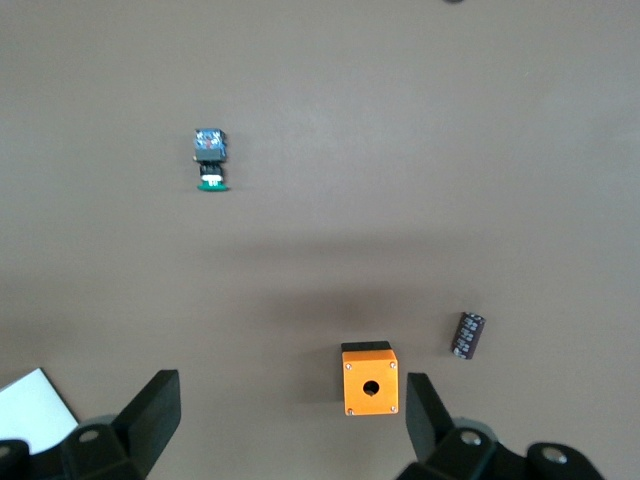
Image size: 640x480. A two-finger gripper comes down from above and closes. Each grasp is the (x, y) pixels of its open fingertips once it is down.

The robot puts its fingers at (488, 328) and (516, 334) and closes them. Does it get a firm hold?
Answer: No

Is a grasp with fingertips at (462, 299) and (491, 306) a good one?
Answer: No

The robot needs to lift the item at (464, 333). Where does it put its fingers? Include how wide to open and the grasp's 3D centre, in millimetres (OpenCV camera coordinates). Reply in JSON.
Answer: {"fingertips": [[441, 333], [484, 343]], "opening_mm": 67, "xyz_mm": [206, 142, 565]}

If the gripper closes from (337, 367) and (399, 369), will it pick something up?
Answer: Yes

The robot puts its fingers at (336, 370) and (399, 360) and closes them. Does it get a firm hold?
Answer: Yes

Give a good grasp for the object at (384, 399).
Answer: [[336, 378], [399, 375]]

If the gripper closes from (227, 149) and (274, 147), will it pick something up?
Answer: No

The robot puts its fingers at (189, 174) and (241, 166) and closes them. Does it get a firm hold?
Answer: Yes

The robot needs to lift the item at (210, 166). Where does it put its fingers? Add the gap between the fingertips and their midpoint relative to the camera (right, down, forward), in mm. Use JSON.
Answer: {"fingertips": [[191, 161], [234, 160]], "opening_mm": 59, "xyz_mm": [-148, -109, 525]}

